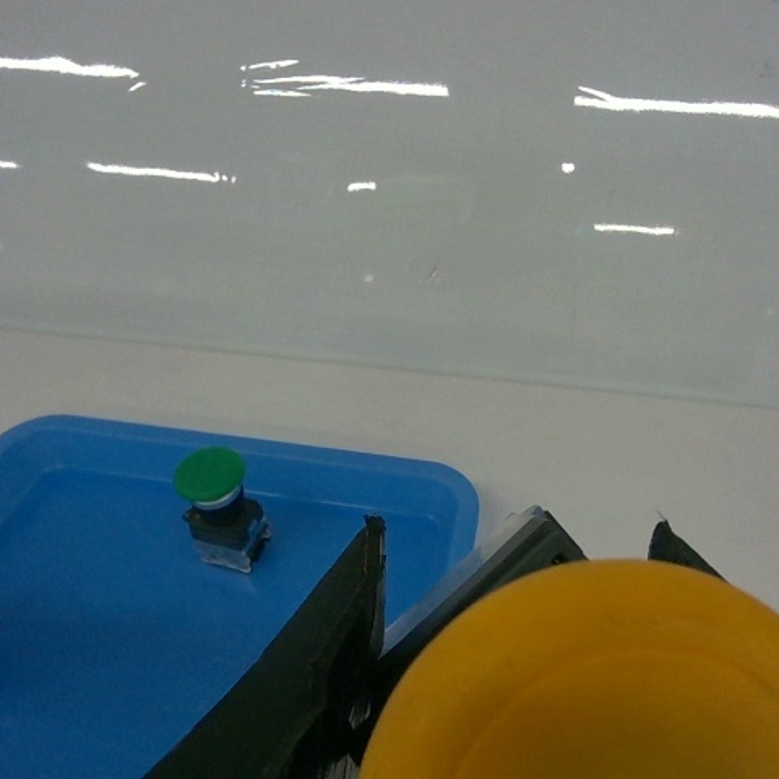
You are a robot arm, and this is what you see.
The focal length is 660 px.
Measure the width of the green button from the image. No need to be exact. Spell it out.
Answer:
four centimetres
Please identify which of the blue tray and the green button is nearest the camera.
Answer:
the green button
